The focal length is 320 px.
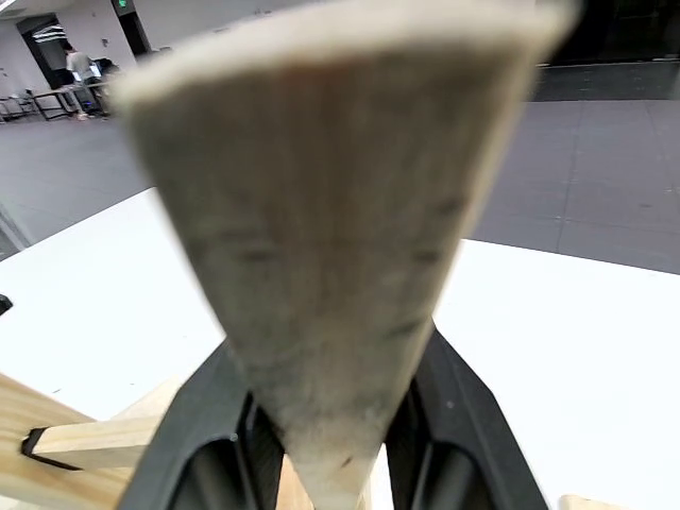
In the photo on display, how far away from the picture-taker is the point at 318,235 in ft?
0.15

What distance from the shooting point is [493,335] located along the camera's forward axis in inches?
12.08

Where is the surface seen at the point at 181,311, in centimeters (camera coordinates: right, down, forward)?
(-20.0, 4.9, 40.8)

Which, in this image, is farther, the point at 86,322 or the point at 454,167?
the point at 86,322

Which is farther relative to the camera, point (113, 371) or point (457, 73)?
point (113, 371)

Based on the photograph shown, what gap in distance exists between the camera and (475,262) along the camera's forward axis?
1.283ft

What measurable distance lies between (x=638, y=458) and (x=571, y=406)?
0.05 m

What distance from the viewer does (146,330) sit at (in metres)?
0.39

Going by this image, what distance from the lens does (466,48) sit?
3.3 centimetres

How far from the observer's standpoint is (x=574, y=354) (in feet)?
0.92

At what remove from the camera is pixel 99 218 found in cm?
71.8

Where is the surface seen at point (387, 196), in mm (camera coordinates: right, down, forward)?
(6, -10, 42)

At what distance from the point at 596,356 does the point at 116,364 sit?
46.9 centimetres

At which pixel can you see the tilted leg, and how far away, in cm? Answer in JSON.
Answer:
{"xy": [329, 244], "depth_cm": 4.5}

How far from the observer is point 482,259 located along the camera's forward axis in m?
0.39

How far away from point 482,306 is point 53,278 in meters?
0.65

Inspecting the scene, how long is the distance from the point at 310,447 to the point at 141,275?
1.697 ft

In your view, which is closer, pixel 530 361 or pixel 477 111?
pixel 477 111
